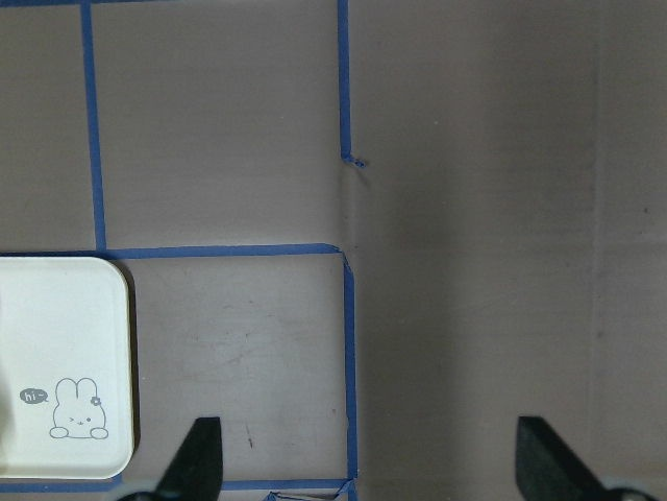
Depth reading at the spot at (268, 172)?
0.464 metres
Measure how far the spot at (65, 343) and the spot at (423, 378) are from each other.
0.357 metres
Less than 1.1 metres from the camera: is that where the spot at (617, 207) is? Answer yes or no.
yes
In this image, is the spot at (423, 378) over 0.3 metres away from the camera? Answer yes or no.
yes
